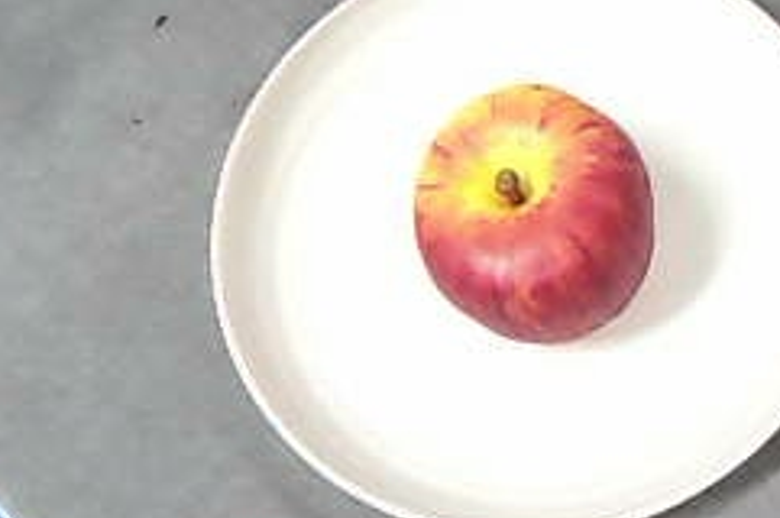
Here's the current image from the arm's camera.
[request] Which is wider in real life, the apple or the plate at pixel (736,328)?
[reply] the plate
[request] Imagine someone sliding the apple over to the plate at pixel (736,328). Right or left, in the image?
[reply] right
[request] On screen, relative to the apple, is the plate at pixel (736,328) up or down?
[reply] down
